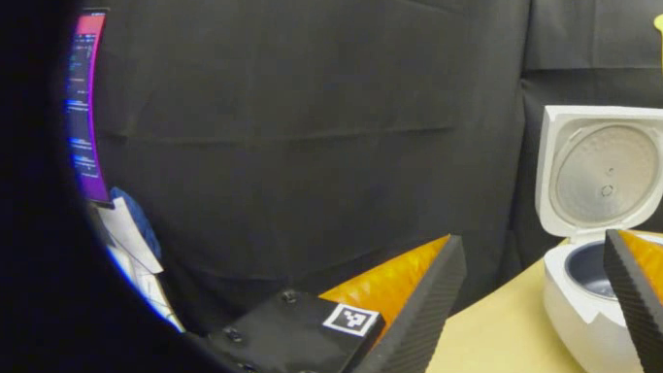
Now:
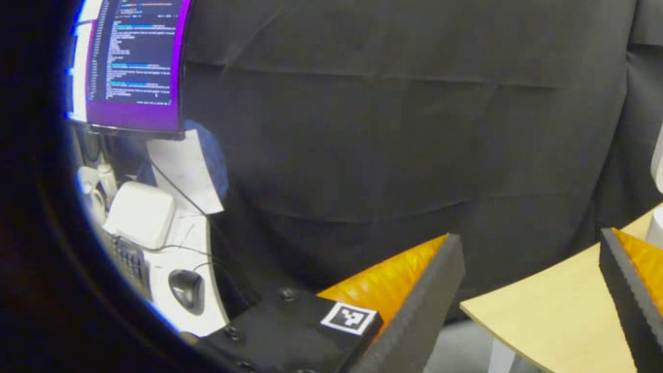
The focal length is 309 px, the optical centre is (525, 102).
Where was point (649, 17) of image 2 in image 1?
[541, 41]
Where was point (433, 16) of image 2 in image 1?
[302, 69]
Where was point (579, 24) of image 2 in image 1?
[462, 57]
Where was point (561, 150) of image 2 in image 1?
[463, 188]
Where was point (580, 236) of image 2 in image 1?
[502, 270]
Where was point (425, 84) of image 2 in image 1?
[304, 140]
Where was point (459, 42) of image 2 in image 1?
[332, 93]
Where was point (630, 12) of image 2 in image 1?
[521, 37]
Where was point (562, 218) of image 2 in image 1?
[481, 254]
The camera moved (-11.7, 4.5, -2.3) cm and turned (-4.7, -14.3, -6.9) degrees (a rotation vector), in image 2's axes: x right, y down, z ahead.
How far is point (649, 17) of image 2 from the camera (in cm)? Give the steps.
Same point in image 1: (541, 41)
Lens distortion: too large to triangulate
Estimated depth ≈ 123.5 cm
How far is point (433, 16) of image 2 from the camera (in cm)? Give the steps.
Same point in image 1: (302, 69)
Lens distortion: too large to triangulate
Estimated depth ≈ 68.9 cm
